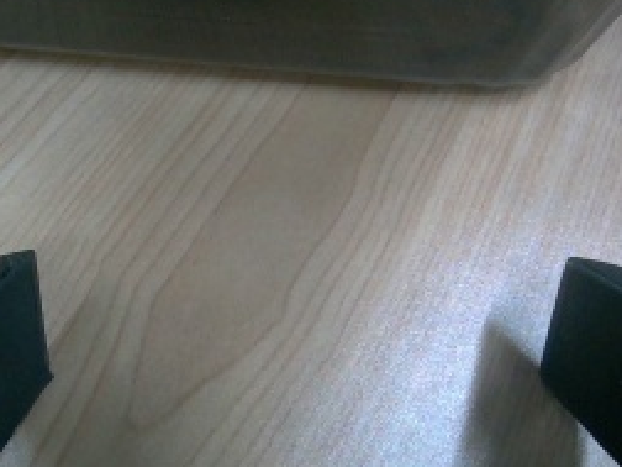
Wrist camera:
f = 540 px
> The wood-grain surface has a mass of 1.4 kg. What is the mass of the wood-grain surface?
1.4 kg
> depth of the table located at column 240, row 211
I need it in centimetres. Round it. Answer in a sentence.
The camera depth at the table located at column 240, row 211 is 11 centimeters.
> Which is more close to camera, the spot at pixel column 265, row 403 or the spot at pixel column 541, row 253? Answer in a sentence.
Weighing the spot at pixel column 265, row 403 against the spot at pixel column 541, row 253 for camera distance, the nearer is the spot at pixel column 265, row 403.
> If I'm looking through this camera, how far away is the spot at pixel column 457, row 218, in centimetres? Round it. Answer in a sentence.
From the viewpoint of this photo, the spot at pixel column 457, row 218 is 12 centimeters away.
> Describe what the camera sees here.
The view is a close-up of a light surface with a wood-grain pattern, with bright glare toward the lower right. Dark gripper fingers show at the left and right edges. A dark, blurry object with a rounded corner runs along the top.
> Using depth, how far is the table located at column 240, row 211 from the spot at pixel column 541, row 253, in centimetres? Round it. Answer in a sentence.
Between the table located at column 240, row 211 and the spot at pixel column 541, row 253, the distance is 6 centimeters.
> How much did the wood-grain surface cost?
Can't tell from the photo.
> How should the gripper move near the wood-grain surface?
Slowly and gently, without scraping it.
